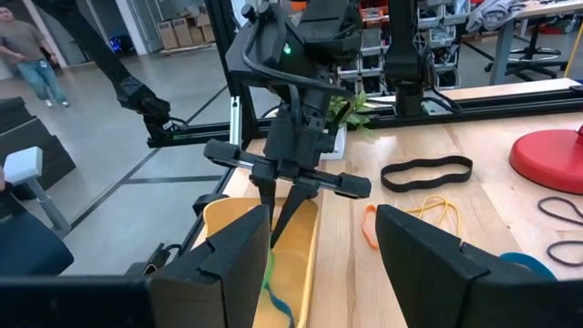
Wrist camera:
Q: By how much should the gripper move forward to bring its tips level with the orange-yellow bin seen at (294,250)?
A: 224 mm
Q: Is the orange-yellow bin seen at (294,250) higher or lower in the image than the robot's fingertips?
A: lower
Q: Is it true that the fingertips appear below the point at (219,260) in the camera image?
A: no
